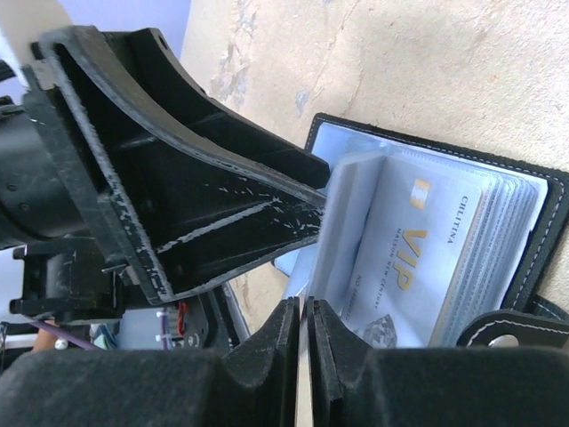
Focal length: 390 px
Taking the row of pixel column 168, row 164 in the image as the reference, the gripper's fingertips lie below it.
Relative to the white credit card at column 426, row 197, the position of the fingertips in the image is lower.
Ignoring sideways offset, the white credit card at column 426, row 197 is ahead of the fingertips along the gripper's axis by 3.1 cm.
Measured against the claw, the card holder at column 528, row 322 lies right.
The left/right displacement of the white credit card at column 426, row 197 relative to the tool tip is 4.8 cm right.
